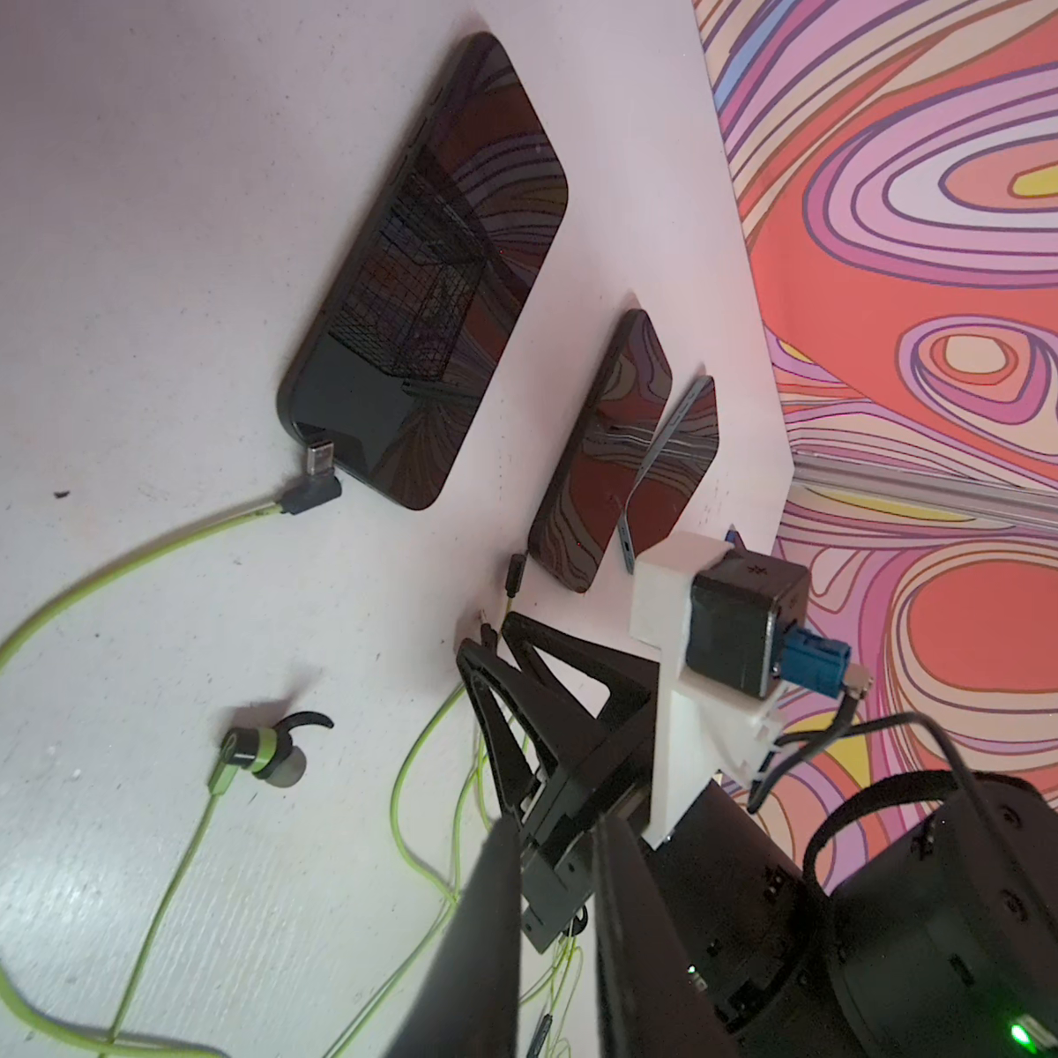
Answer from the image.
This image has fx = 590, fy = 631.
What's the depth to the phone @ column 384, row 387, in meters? ~0.196 meters
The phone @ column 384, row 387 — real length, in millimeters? ~148 millimeters
